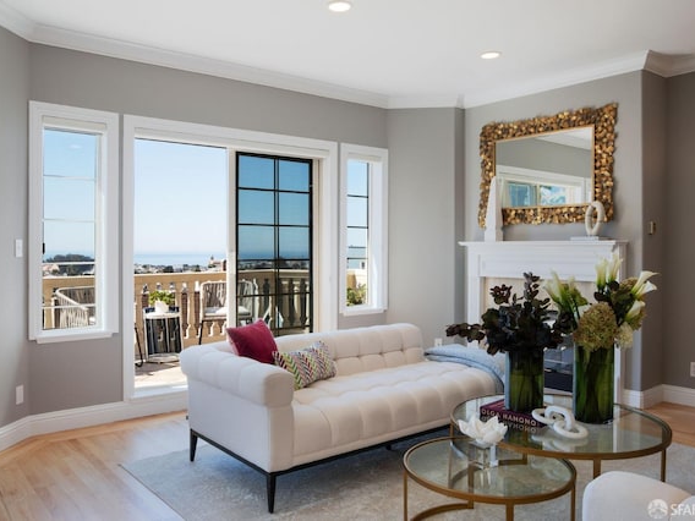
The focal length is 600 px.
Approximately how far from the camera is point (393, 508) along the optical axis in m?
2.88

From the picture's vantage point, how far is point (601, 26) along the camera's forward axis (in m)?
3.99

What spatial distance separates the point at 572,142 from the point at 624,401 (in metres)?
2.15

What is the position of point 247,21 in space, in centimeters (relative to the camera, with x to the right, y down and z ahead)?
(-65, -156, 390)

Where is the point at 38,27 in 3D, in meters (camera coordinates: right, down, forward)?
(-2.05, -1.54, 3.93)

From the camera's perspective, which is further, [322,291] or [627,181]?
[322,291]

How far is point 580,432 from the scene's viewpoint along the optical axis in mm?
2624

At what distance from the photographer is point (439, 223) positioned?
5814 millimetres

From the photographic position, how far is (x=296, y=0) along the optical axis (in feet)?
11.7

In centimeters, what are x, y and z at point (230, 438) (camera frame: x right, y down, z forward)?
(-62, 94, 314)

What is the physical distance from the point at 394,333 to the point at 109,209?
7.38ft

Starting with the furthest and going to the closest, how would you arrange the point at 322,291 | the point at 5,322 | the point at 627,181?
1. the point at 322,291
2. the point at 627,181
3. the point at 5,322

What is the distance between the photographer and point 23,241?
3.94m

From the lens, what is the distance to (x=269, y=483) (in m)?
2.85

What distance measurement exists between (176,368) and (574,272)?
4051mm

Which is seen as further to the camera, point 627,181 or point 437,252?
point 437,252

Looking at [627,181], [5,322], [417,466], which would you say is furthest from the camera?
[627,181]

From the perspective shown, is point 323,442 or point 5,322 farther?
point 5,322

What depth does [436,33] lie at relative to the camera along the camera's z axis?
4146 millimetres

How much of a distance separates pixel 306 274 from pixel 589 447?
356 centimetres

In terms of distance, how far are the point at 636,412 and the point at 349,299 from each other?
326cm

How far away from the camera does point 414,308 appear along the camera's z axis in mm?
5932

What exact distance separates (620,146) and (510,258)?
4.17ft
